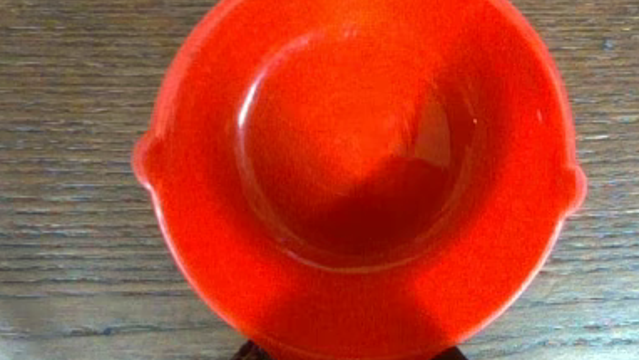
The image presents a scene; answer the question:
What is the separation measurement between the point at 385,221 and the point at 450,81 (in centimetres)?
2.8

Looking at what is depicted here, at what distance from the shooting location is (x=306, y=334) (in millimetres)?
86

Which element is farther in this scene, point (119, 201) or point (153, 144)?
point (119, 201)

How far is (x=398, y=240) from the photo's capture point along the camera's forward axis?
10.0 centimetres

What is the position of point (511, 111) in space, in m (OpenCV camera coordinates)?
(0.031, -0.011, 0.086)

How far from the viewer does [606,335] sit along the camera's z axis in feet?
0.344

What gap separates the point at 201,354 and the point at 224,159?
40 mm

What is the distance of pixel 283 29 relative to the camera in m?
0.092

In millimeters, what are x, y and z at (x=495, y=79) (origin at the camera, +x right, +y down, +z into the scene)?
(29, -16, 87)

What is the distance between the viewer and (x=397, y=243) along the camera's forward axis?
0.327 ft

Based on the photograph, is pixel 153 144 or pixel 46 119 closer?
pixel 153 144

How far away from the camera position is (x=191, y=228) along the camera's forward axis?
0.088 metres

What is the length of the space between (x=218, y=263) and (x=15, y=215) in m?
0.046

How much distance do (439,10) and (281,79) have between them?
0.097ft

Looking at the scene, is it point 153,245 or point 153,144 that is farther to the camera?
point 153,245

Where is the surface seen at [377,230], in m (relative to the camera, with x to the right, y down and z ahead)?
(0.011, 0.009, 0.100)

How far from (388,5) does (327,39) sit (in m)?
0.012

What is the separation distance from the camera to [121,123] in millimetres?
105

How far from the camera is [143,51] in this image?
0.340ft

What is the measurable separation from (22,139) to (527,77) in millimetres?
92

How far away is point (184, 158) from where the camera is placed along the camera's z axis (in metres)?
0.089
